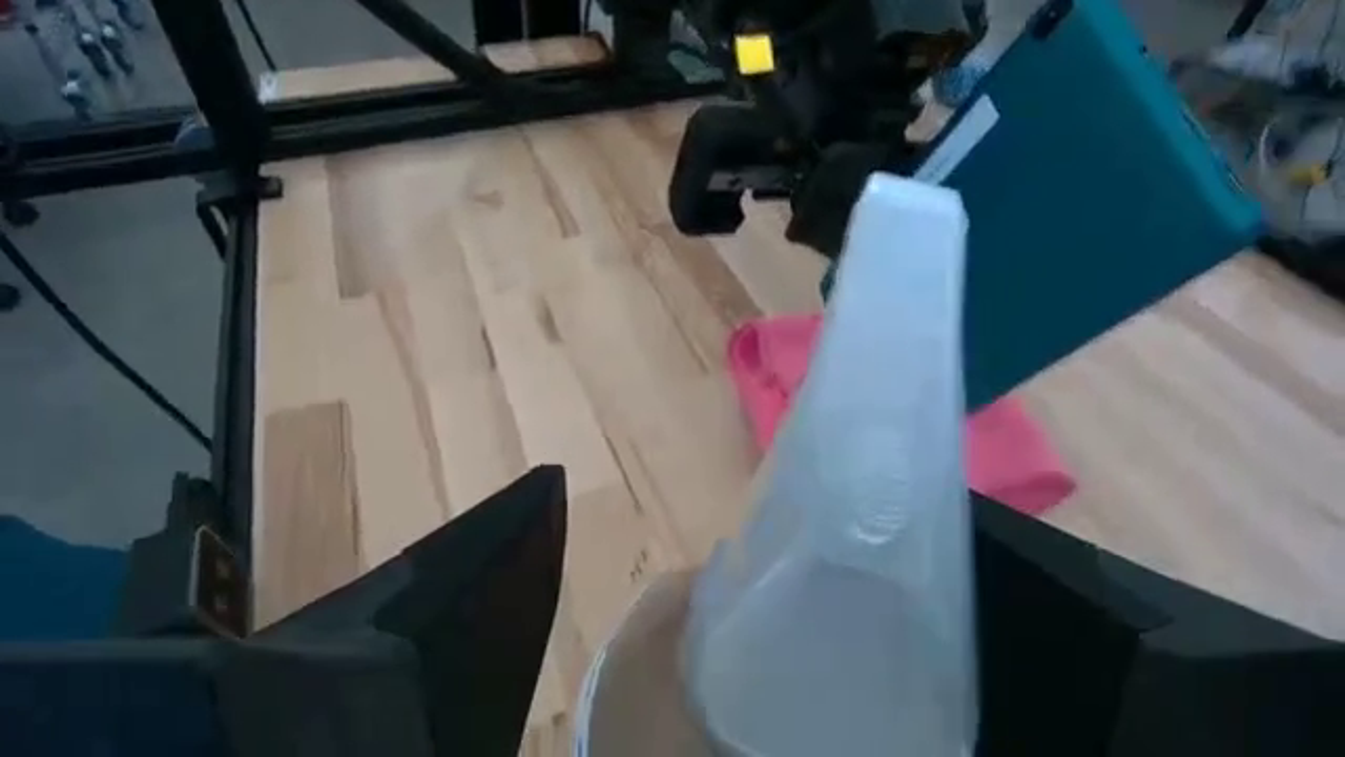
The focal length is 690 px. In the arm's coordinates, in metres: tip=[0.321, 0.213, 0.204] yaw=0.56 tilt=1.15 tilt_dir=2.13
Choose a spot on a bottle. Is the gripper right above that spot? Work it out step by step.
Bottle: at (829, 655)
Where the gripper would land: below the image
Gap right in the image ≈ 0.007 m
Gap up in the image ≈ -0.033 m, ignoring height (the point only appears above the landing spot because of the viewpoint)
Image right, in the arm's axes = (cos(yaw), sin(yaw)) = (cos(0.56), sin(0.56)) = (0.847, 0.531)
Image up, in the arm's axes = (-sin(yaw), cos(yaw)) = (-0.531, 0.847)
Move = gap right * image right + gap up * image up = 0.007 * (0.847, 0.531) + (-0.033) * (-0.531, 0.847) = (0.023, -0.024) m
New position = tip + move = (0.321, 0.213) + (0.023, -0.024) = (0.344, 0.189) m
Distance to move = sqrt(0.023^2 + (-0.024)^2) = 0.033 m
Lined up (within 0.02 m)? 0.033 >= 0.02, so no
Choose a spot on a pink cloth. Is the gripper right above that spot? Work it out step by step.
Pink cloth: at (1016, 472)
Where the gripper would land: below the image
Gap right in the image ≈ 0.166 m
Gap up in the image ≈ 0.150 m
Image right, in the arm's axes = (cos(yaw), sin(yaw)) = (cos(0.56), sin(0.56)) = (0.847, 0.531)
Image up, in the arm's axes = (-sin(yaw), cos(yaw)) = (-0.531, 0.847)
Move = gap right * image right + gap up * image up = 0.166 * (0.847, 0.531) + 0.150 * (-0.531, 0.847) = (0.061, 0.215) m
New position = tip + move = (0.321, 0.213) + (0.061, 0.215) = (0.382, 0.428) m
Distance to move = sqrt(0.061^2 + 0.215^2) = 0.223 m
Lined up (within 0.02 m)? 0.223 >= 0.02, so no
